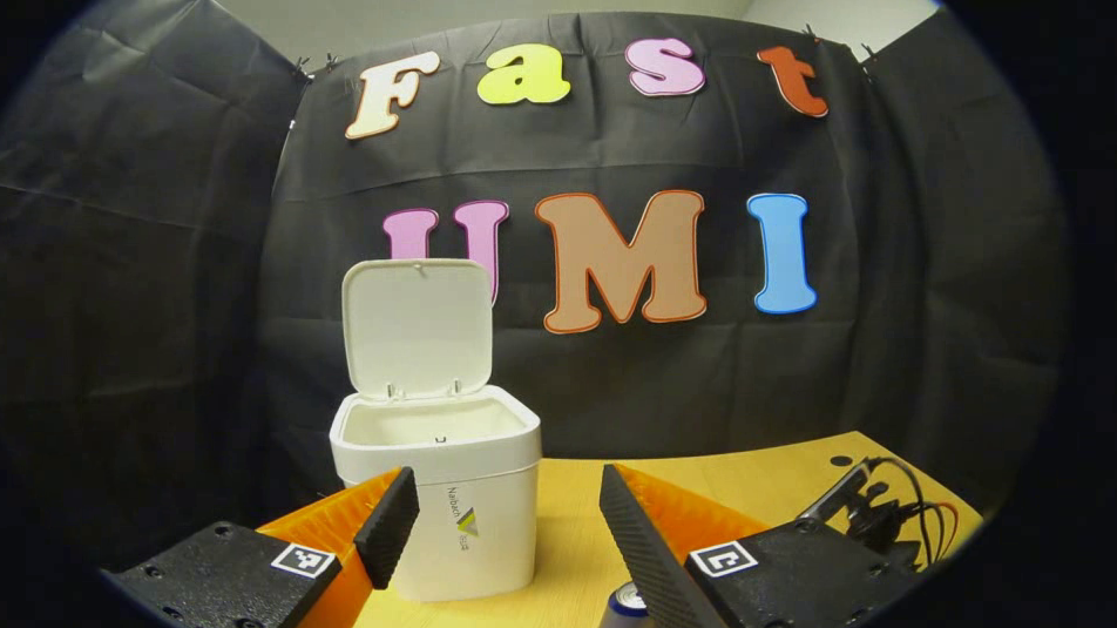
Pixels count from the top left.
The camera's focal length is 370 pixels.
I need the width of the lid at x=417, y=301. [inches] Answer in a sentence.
The span of the lid at x=417, y=301 from edge to edge is 7.2 in.

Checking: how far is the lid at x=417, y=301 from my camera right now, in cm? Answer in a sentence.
The distance from the camera to the lid at x=417, y=301 is 42.9 cm.

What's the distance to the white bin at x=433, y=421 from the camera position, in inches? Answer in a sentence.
The camera sees the white bin at x=433, y=421 at a depth of 17.1 in.

